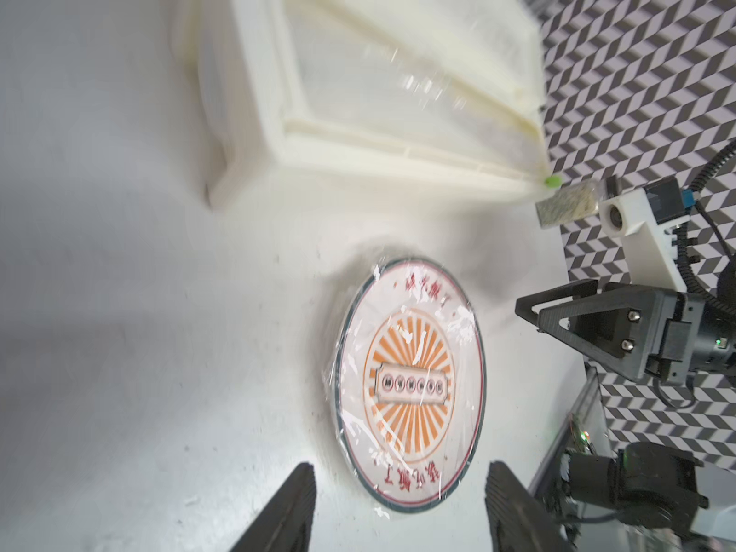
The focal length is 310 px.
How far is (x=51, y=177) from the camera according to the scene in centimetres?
12.6

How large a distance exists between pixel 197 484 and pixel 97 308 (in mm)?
89

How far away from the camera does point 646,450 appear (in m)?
0.35

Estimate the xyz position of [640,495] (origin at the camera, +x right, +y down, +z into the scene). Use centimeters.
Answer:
(29.7, 22.4, 32.8)

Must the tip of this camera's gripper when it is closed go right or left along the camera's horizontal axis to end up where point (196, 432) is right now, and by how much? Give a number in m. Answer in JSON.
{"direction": "left", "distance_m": 0.085}

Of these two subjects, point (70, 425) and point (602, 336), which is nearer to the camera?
point (70, 425)

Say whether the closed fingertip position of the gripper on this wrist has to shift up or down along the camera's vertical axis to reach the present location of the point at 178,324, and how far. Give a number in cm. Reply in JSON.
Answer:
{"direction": "up", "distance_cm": 3.0}

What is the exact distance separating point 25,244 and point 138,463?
0.10m

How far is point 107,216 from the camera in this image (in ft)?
0.45

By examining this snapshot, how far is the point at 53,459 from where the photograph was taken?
11.7 cm

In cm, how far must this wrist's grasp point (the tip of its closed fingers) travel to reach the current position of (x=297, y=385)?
10.7

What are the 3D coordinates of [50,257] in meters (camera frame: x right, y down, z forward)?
(-0.126, -0.007, 0.124)

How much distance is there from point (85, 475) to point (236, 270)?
10.2 centimetres

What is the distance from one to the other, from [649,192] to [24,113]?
14.46 inches

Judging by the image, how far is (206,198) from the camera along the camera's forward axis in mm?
168

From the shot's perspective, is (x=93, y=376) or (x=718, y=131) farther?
(x=718, y=131)

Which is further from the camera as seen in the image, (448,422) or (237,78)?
(448,422)

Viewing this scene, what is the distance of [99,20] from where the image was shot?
5.78 inches

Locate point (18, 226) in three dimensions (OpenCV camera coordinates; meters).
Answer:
(-0.133, -0.018, 0.119)

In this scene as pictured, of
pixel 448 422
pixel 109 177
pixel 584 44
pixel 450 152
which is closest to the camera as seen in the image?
pixel 109 177

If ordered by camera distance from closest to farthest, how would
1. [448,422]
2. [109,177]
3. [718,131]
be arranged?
[109,177], [448,422], [718,131]

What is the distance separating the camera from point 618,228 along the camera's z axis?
0.794 ft

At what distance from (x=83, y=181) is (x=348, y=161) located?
114 millimetres

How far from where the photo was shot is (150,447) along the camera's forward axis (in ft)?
0.45

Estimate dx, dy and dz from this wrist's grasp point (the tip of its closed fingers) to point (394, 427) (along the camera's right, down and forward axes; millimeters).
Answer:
(19, 54, 136)

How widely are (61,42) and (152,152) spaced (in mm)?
49

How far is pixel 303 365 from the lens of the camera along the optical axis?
0.638 ft
